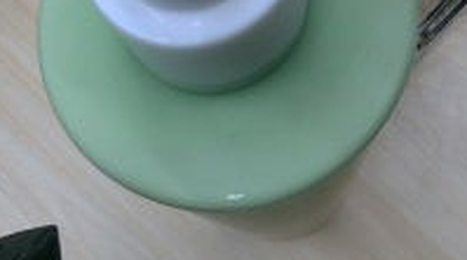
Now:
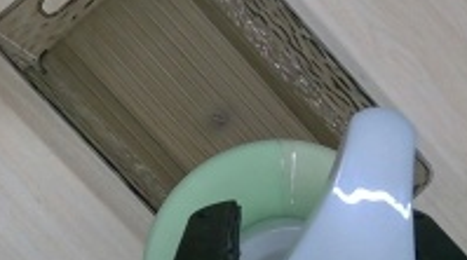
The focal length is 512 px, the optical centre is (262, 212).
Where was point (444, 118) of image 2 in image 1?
out of view
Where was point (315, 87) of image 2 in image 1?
out of view
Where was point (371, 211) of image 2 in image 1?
moved
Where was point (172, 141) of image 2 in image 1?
out of view
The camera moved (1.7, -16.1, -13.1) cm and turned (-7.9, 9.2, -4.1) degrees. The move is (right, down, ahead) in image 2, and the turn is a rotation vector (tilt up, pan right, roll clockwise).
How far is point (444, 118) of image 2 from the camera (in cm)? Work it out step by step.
Match in image 1: out of view, so can't triangulate
Estimated depth: about 40.9 cm
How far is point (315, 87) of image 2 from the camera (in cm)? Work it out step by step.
Match in image 1: out of view, so can't triangulate
Estimated depth: about 39.9 cm
